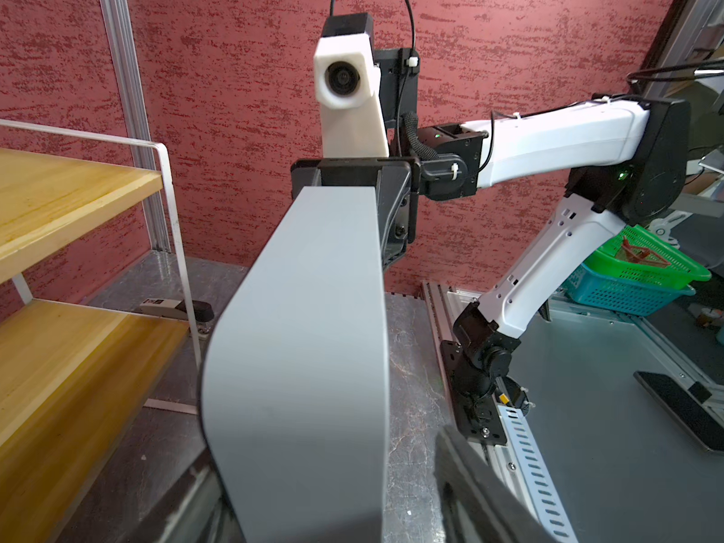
depth from camera for the grey case seen at (x=304, y=352)

6.8 centimeters

Depth estimate for the surface at (x=24, y=174), please.

21.8 centimeters

what is distance of the surface at (x=550, y=285) to the camera

44.3 centimeters

Measure the straight-line distance from the grey case seen at (x=304, y=352) to the surface at (x=558, y=234).

45.0 centimeters

Report the depth value at the surface at (x=558, y=234).

42.4 centimeters

What's the z-distance of the surface at (x=471, y=84) from the camera?

62.3 centimeters

distance from the surface at (x=646, y=297) to the surface at (x=24, y=174)?

118.1 centimeters

